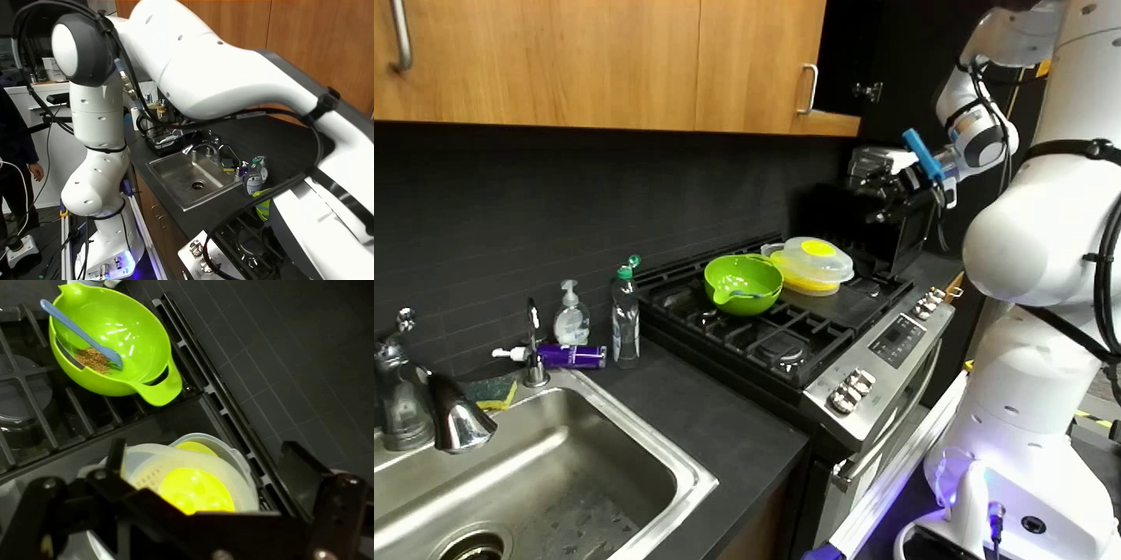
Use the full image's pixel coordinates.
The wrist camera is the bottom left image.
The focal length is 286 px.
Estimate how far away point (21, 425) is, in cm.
41.2
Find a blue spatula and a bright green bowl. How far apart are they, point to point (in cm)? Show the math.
Blue spatula: pixel (79, 330), depth ≈ 41.8 cm
Bright green bowl: pixel (136, 330), depth ≈ 48.2 cm
Difference across the image ≈ 8.4 cm
Depth difference = 48.2 − 41.8 = 6.4 cm
Total distance = √(difference across the image² + depth difference²) = √(8.4² + 6.4²) = 10.6 cm
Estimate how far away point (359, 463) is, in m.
0.528
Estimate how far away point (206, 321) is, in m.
0.653
